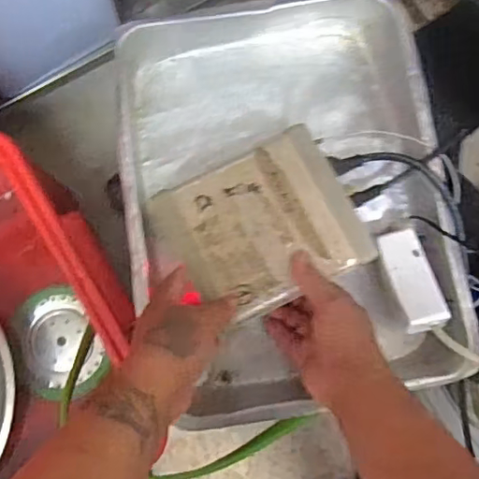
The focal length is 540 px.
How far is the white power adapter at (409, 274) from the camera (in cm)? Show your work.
Edge pixels: (392, 232), (433, 330)
True size ~ 10.4 cm
Size in pixels = sqrt((433 - 392)**2 + (330 - 232)**2) = 106 px
Depth = focal length * true size / size in pixels = 540 * 10.4 / 106 = 53.0 cm
